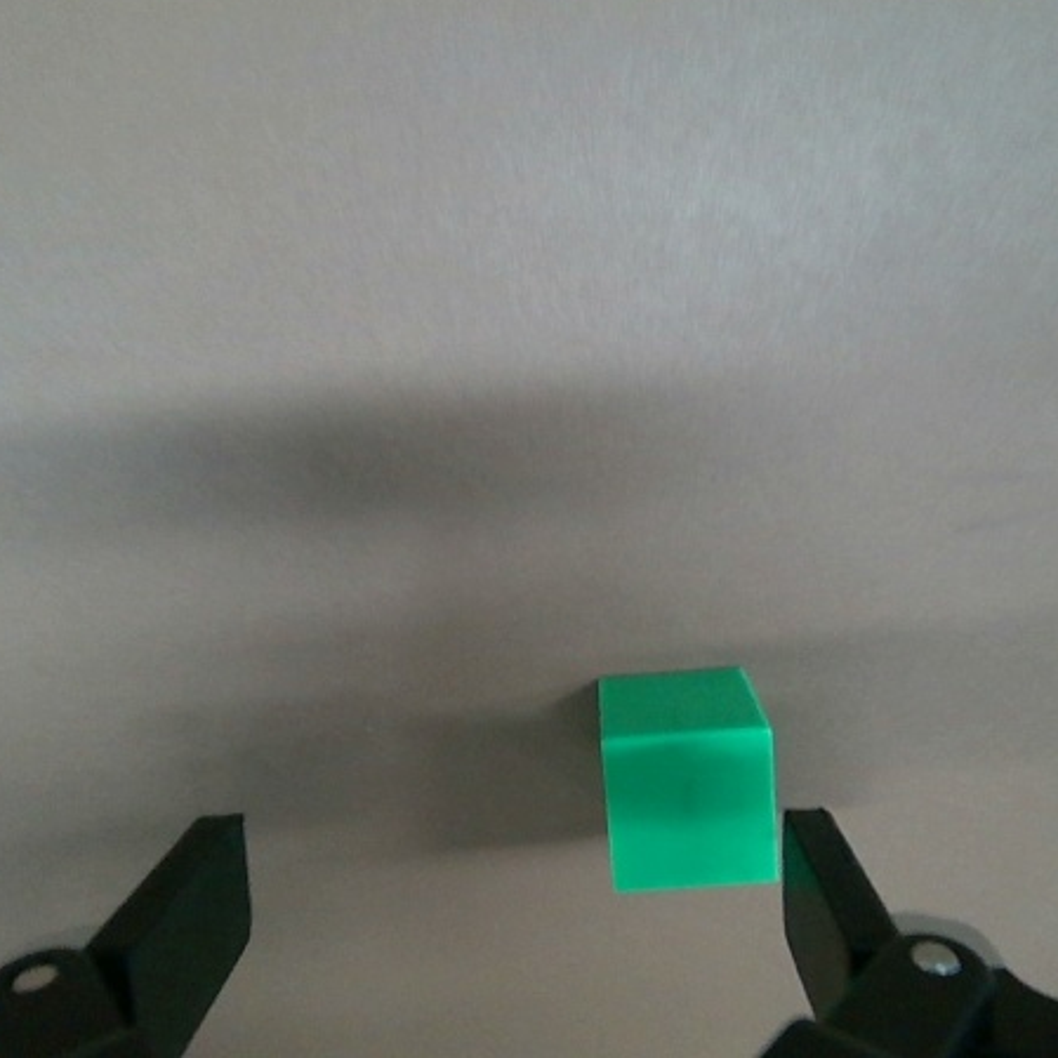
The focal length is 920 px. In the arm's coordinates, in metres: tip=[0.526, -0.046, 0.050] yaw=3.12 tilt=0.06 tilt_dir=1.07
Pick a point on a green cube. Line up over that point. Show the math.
Green cube: pixel (689, 741)
Where the gripper would land: (534, 710)
Gap right in the image ~ 0.033 m
Gap up in the image ~ 0.006 m, after correcting for the viewing angle (in raw pixels, the point is below the landing spot)
Image right, in the arm's axes = (cos(yaw), sin(yaw)) = (cos(3.12), sin(3.12)) = (-1.000, 0.022)
Image up, in the arm's axes = (-sin(yaw), cos(yaw)) = (-0.022, -1.000)
Move = gap right * image right + gap up * image up = 0.033 * (-1.000, 0.022) + 0.006 * (-0.022, -1.000) = (-0.033, -0.005) m
Goal = tip + move = (0.526, -0.046) + (-0.033, -0.005) = (0.493, -0.051) m
Length of the move = sqrt((-0.033)**2 + (-0.005)**2) = 0.033 m
Lined up before the move (within 0.02 m)? 0.033 >= 0.02, so no
